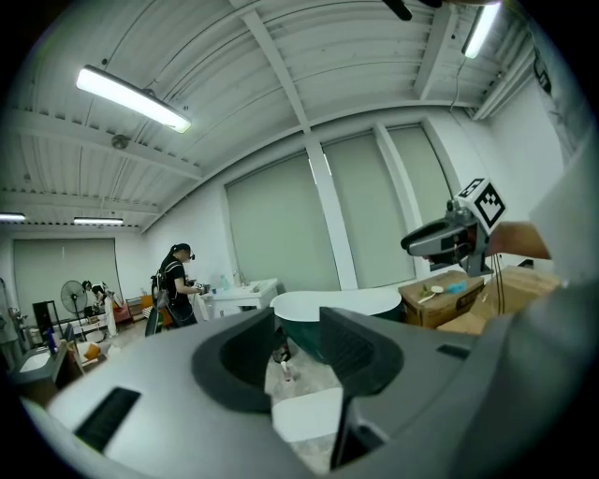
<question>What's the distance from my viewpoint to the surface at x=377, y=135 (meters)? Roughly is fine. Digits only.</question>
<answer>1.51</answer>
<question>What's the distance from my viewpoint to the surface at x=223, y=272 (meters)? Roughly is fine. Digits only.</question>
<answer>2.16</answer>
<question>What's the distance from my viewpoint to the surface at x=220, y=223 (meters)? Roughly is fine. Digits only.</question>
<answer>2.18</answer>
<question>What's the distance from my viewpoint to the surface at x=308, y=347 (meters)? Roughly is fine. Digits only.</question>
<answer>1.11</answer>
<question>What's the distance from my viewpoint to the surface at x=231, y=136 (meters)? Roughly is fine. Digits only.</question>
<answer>1.59</answer>
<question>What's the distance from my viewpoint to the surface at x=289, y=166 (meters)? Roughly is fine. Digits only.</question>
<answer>1.98</answer>
